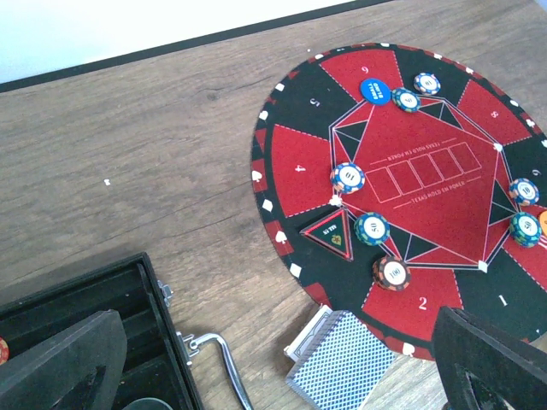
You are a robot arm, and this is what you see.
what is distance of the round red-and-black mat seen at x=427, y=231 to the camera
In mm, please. around 432 millimeters
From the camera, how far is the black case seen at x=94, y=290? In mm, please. around 323 millimeters
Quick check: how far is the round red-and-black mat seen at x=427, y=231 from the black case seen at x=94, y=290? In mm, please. around 392 millimeters
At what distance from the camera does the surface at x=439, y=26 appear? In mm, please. around 607 millimeters
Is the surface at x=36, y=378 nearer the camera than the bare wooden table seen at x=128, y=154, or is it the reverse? the surface at x=36, y=378
